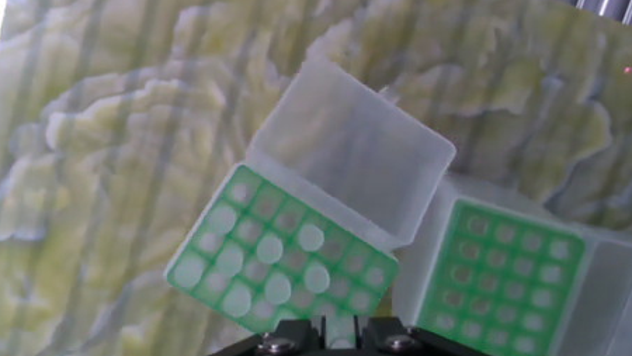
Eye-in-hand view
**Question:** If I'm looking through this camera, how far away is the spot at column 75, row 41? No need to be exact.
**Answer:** roughly 51 cm

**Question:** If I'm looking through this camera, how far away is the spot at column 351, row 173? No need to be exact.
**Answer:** roughly 52 cm

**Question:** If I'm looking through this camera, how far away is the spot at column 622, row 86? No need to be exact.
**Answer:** roughly 50 cm

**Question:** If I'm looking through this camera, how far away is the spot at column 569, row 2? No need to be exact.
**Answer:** roughly 49 cm

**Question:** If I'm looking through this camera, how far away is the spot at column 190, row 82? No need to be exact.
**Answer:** roughly 51 cm

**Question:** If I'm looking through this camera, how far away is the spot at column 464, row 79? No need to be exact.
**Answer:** roughly 50 cm

